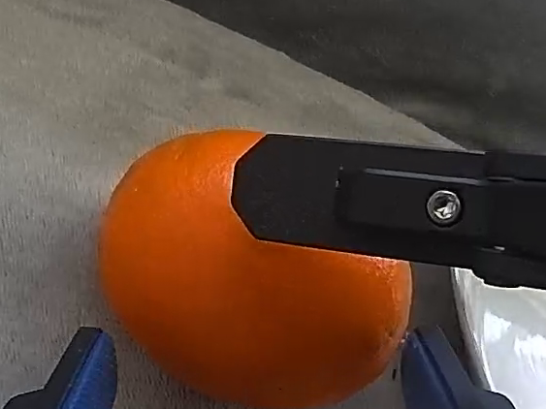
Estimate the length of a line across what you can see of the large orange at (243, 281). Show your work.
True span ≈ 6.9 cm
Edge pixels: (123, 174), (364, 388)
Span in the image = sqrt((364 - 123)^2 + (388 - 174)^2) = 322 px
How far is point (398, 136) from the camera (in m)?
0.267
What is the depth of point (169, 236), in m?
0.115
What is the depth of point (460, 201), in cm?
8.1
